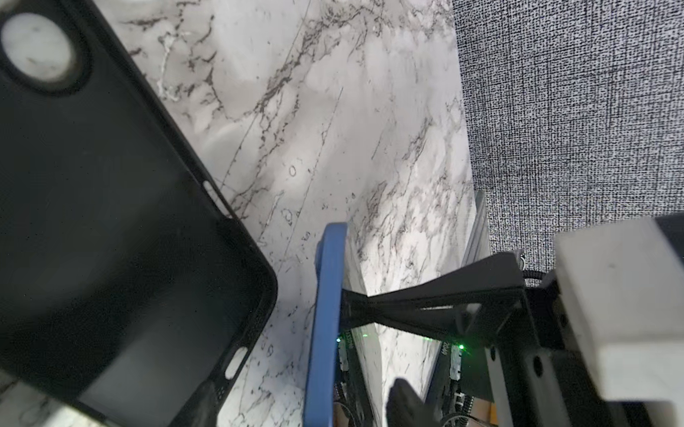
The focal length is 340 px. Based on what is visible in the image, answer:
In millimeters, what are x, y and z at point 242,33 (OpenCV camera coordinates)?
(-45, -74, 143)

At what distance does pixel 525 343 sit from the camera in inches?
7.06

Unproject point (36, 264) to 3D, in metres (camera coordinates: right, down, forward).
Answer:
(-0.082, 0.013, 0.080)

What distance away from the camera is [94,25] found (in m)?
0.088

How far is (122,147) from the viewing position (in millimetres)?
100

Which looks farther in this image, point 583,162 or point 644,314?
point 583,162

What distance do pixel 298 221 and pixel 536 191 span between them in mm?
548

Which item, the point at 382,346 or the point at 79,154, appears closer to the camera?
the point at 79,154

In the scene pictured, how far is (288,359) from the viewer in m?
0.173

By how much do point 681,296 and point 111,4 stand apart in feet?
0.533

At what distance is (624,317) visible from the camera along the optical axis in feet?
0.266

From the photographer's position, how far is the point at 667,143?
1.661 feet

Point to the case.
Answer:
(14,211)

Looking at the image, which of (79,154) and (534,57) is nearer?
(79,154)

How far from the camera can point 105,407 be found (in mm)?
96

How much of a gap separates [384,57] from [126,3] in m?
0.206

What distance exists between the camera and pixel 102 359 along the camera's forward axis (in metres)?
0.095

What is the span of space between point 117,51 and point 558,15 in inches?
21.84
